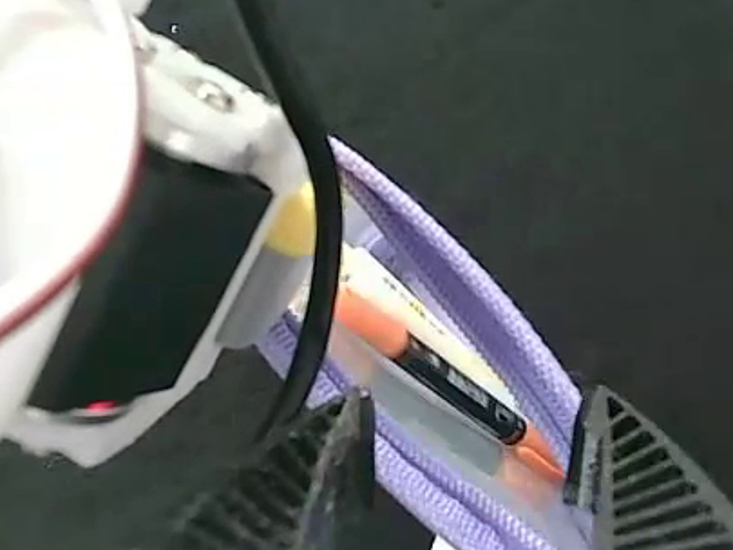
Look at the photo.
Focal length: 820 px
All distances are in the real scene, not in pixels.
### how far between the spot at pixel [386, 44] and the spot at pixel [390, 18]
14 millimeters

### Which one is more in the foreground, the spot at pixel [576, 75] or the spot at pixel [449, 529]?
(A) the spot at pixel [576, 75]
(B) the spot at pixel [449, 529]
B

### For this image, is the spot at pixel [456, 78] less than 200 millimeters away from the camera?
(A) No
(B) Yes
A

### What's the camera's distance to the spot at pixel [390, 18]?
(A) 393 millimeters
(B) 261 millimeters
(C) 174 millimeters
A

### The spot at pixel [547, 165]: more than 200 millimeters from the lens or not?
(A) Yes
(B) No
A

